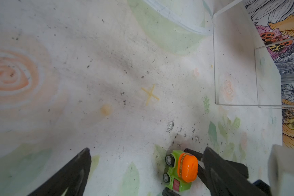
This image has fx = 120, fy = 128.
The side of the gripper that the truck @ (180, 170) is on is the right.
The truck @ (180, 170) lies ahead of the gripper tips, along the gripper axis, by 2.6 cm.
